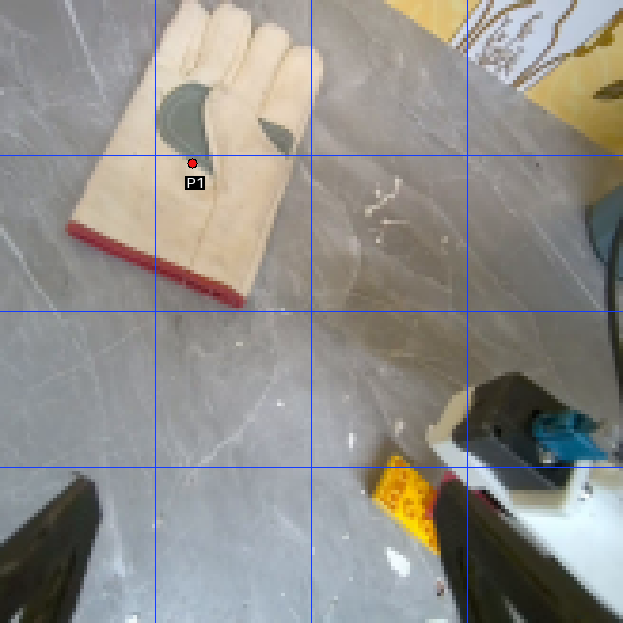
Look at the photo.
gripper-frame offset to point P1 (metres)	left 0.053; up 0.056; forward 0.220
